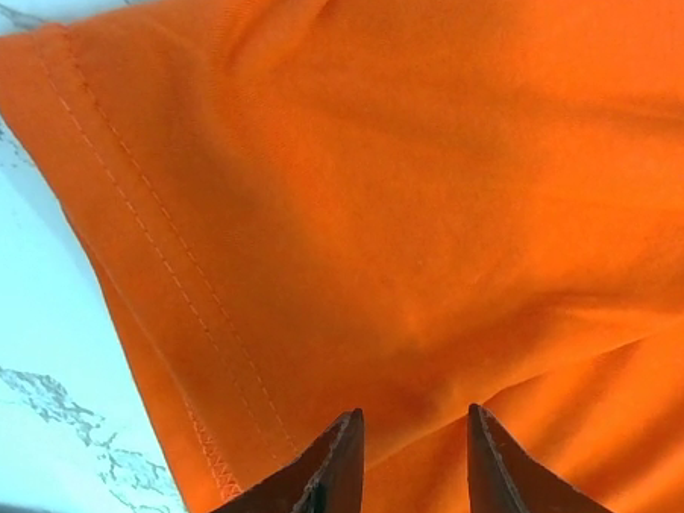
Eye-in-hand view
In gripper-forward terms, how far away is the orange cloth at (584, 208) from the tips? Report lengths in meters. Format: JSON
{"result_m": 0.047}
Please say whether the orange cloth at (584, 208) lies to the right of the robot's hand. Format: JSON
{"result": true}
